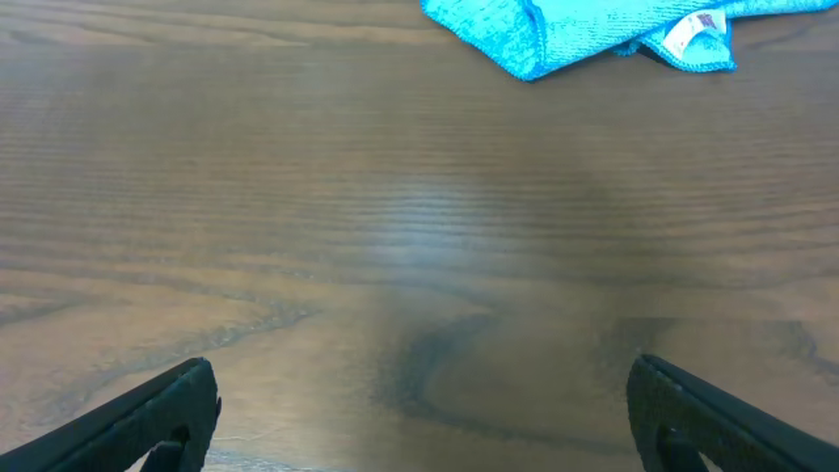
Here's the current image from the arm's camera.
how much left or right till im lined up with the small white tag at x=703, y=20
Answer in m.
right: 0.170
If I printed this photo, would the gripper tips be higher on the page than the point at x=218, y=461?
yes
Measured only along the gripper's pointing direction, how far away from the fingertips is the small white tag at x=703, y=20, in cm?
21.0
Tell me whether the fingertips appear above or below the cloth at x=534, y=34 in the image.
below
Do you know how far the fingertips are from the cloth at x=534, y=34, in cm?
24.0
